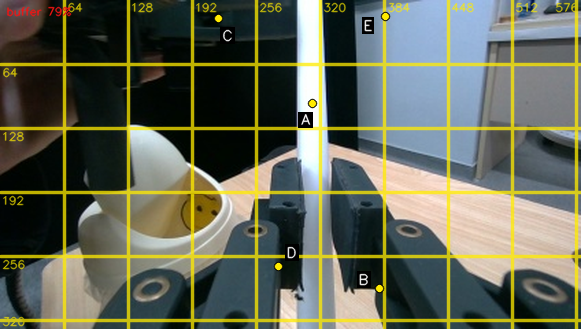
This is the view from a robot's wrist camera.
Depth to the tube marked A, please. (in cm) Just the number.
10

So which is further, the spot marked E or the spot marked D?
spot marked E

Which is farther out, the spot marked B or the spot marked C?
spot marked C

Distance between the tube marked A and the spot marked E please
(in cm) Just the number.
168

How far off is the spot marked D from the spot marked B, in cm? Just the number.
3

